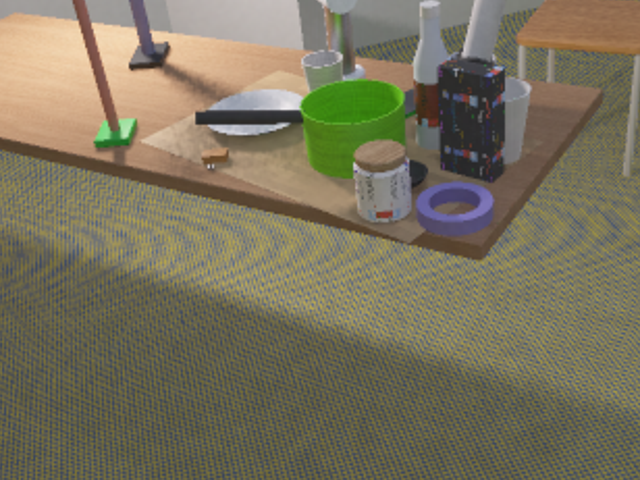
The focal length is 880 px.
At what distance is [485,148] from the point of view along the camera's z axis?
52.74 inches

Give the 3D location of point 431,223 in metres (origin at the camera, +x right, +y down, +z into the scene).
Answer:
(0.159, -0.023, 1.259)

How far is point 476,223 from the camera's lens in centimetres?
124.7

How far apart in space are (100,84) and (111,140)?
0.098 m

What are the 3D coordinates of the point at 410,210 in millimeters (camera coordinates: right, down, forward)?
(135, -42, 1311)

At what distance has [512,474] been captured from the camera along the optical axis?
1.978 metres

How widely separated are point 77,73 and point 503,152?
3.334ft

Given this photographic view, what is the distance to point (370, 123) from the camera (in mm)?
1378

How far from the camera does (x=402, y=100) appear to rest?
4.672 feet

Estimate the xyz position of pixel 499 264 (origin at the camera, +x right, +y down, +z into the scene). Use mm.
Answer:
(552, 77, 2683)

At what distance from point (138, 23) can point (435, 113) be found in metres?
0.783

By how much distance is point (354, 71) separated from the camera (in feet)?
5.569

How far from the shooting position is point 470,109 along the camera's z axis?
1.322 meters

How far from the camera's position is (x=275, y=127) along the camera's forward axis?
1.606m

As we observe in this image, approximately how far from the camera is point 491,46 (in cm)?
143.1

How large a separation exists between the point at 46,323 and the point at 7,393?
1.031 ft
